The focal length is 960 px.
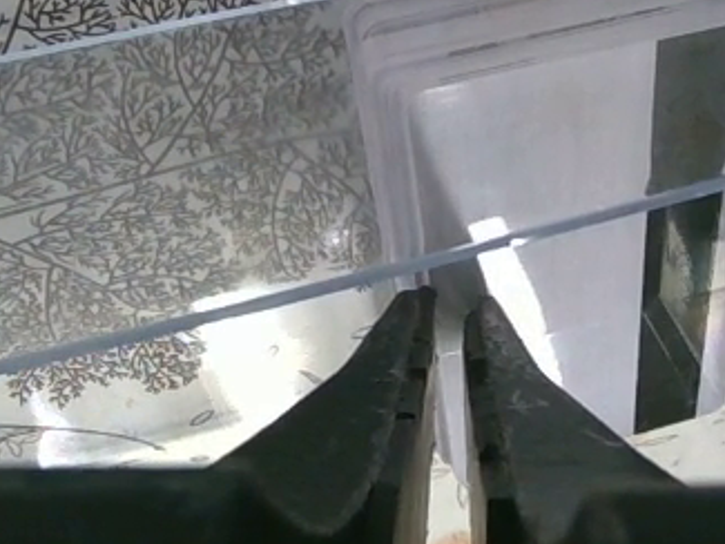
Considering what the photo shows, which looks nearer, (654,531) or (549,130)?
(654,531)

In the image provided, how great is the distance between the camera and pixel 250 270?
0.175 metres

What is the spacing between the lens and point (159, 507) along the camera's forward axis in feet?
0.115

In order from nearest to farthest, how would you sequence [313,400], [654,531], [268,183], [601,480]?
1. [654,531]
2. [601,480]
3. [313,400]
4. [268,183]

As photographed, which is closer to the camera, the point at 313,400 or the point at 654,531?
the point at 654,531

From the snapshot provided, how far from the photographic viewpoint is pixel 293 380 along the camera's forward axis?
0.197 meters

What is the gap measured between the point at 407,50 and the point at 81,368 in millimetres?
89

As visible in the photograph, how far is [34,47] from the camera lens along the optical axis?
0.137 m

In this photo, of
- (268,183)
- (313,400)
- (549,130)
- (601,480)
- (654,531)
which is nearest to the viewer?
(654,531)

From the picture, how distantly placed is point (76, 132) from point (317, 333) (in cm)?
6.2

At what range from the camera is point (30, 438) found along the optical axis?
193 millimetres

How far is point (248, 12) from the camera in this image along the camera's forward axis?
0.464ft

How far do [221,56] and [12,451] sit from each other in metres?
0.094

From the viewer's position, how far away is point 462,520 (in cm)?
24.7

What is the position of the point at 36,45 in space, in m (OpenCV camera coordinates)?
(-0.046, -0.033, 0.140)

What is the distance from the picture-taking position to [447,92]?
12.8 centimetres

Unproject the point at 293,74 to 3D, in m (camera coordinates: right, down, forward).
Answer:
(-0.010, -0.031, 0.150)

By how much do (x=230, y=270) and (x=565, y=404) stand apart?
89 millimetres

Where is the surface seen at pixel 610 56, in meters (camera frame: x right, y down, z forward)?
(0.034, -0.030, 0.128)

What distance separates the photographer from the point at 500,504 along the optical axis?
0.071m

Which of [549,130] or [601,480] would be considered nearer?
[601,480]

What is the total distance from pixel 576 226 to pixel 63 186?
3.17 inches

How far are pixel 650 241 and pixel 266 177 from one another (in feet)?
0.209
